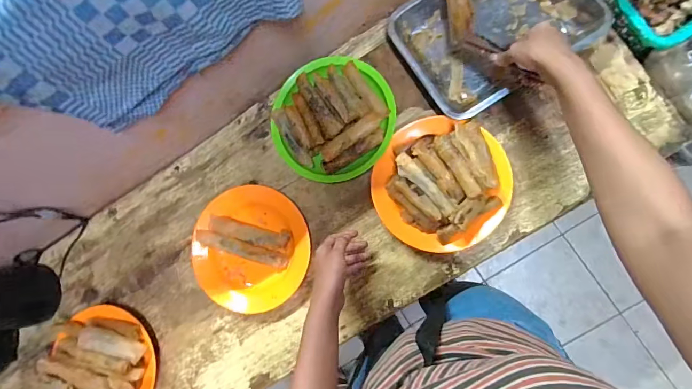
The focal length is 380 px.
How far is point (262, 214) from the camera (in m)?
0.634
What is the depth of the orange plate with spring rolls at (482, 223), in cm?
59.5
